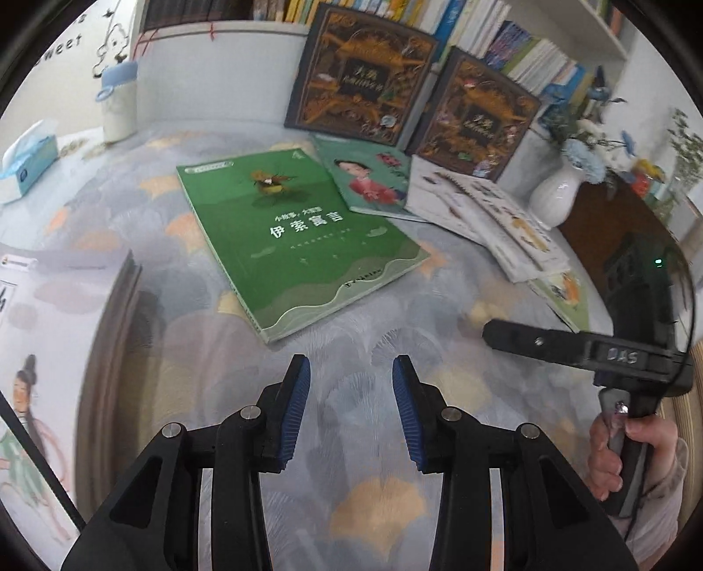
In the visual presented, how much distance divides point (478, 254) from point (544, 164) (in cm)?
45.8

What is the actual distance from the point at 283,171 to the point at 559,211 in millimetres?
548

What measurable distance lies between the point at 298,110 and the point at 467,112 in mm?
290

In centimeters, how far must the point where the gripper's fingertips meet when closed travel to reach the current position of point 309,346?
3.7

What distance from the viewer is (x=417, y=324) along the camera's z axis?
193 millimetres

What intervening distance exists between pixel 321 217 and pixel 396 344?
0.421ft

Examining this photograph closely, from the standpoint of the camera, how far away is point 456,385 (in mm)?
170

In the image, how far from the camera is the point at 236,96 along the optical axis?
0.34m

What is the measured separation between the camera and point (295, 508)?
99 millimetres

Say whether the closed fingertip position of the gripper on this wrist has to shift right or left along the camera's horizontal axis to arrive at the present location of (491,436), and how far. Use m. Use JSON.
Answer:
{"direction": "right", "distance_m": 0.045}

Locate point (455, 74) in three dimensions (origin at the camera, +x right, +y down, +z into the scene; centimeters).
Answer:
(17.5, -35.8, 30.7)

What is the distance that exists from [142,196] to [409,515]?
32.8 cm

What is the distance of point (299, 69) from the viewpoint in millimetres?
301

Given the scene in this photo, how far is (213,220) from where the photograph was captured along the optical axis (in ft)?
0.63

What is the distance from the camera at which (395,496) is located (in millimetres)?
115

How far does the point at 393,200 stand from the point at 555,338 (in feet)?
0.74

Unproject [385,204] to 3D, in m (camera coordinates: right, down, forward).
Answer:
(0.040, -0.096, 0.280)

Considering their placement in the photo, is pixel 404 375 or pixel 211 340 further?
pixel 211 340

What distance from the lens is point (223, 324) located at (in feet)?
0.49

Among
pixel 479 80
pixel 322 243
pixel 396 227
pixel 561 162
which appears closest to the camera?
pixel 322 243

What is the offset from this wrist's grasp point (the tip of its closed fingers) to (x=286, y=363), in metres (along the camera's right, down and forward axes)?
(-0.036, 0.006, 0.018)

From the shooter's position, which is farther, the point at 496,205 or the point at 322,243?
the point at 496,205

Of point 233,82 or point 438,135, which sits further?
point 438,135

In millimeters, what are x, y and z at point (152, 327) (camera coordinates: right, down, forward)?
(-120, 21, 131)

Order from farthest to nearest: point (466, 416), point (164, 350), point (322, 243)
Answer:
point (322, 243), point (164, 350), point (466, 416)

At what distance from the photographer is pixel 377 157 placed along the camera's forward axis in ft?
1.24

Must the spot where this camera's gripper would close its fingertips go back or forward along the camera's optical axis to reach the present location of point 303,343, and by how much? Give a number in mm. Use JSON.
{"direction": "forward", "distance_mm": 28}
